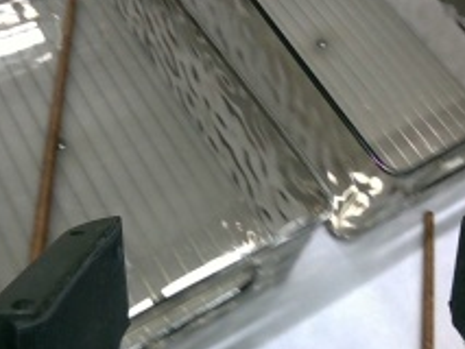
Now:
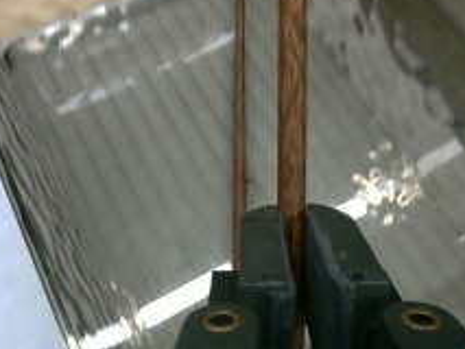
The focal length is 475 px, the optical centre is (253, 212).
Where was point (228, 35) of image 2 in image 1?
[60, 34]
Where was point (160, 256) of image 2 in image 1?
out of view
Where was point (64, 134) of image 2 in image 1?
out of view
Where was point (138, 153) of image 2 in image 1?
out of view
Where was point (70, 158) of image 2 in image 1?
out of view
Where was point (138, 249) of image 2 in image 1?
out of view
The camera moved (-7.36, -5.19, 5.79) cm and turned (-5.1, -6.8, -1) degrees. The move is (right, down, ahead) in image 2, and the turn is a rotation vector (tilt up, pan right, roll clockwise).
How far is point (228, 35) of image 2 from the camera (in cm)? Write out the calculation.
Match in image 1: (60, 34)
Lens distortion: small
Without the rotation = (60, 34) rotated by (5.1, 6.8, 1) degrees = (120, -11)
Shift in x = 120 - 228 = -108 px
Pixels from centre = 120 - 253 = -133 px
Depth = (focal length * move right - pixels from centre * move ahead) / shift = (475 * (-7.36) - (-133) * 5.79) / (-108) = (-3496 - (-770.07)) / (-108) = -2725.93 / (-108) = 25.2 cm
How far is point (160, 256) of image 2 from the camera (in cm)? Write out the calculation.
Match in image 1: out of view, so can't triangulate
Depth by eye: about 20.5 cm
